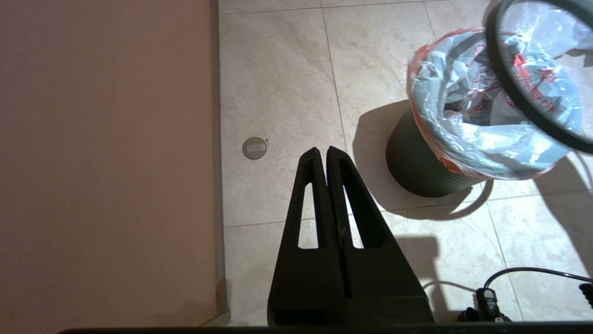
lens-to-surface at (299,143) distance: 74 cm
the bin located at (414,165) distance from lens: 59 cm
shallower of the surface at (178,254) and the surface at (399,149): The surface at (178,254)
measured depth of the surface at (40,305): 21 cm
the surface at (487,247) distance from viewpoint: 66 cm
